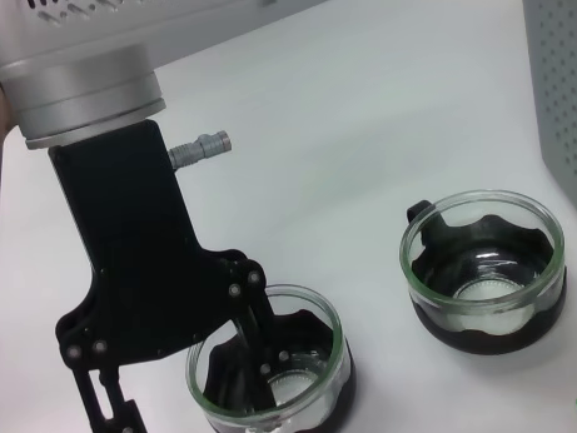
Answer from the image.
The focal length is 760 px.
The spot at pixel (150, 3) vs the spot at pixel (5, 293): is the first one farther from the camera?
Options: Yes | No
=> No
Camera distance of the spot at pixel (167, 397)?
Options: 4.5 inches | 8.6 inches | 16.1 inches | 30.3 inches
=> 16.1 inches
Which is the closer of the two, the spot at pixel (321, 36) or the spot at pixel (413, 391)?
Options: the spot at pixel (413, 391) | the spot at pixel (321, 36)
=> the spot at pixel (413, 391)
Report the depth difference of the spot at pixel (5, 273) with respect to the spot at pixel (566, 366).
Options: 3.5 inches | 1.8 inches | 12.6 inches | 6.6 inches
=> 6.6 inches
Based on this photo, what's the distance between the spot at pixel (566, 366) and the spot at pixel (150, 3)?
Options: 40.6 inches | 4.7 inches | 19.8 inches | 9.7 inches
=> 9.7 inches
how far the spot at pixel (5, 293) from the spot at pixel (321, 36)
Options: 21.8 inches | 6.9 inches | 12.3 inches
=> 12.3 inches
